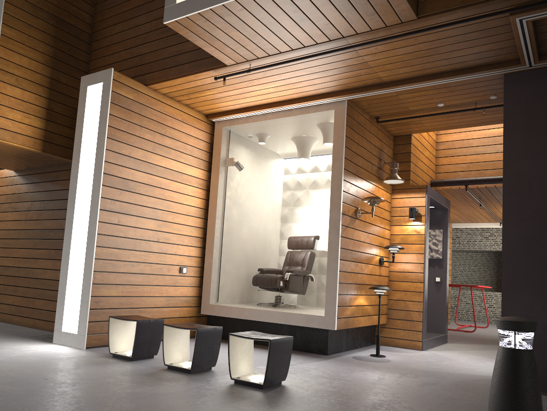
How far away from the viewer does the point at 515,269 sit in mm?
4565

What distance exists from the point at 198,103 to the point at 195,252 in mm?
1971

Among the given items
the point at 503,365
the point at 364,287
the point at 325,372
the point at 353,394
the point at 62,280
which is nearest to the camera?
the point at 503,365

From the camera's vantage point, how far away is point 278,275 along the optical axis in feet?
21.5

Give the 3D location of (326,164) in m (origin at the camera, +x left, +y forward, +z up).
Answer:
(-0.85, 7.56, 1.04)

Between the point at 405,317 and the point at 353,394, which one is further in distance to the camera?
the point at 405,317

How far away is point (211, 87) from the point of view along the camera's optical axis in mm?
5619

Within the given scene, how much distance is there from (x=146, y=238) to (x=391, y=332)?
3.63 meters

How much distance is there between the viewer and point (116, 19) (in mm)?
6169

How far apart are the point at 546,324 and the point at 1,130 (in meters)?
6.07

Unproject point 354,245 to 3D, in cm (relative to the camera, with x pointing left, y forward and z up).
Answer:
(-99, 581, -20)

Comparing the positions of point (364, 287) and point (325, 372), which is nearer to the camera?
point (325, 372)

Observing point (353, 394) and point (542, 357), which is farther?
point (542, 357)

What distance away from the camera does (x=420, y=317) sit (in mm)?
6543

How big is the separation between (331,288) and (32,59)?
14.9ft

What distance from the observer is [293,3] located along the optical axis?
381 cm

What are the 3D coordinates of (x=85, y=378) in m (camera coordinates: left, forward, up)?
(1.47, 3.69, -1.16)

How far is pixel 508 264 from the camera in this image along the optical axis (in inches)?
181

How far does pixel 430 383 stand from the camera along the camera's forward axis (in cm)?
428

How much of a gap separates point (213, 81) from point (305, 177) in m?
2.74

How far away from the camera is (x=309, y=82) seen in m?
5.31

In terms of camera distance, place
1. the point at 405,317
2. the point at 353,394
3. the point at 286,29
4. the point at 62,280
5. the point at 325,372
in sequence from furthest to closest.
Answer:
the point at 405,317
the point at 62,280
the point at 325,372
the point at 286,29
the point at 353,394

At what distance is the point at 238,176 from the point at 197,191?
74 cm
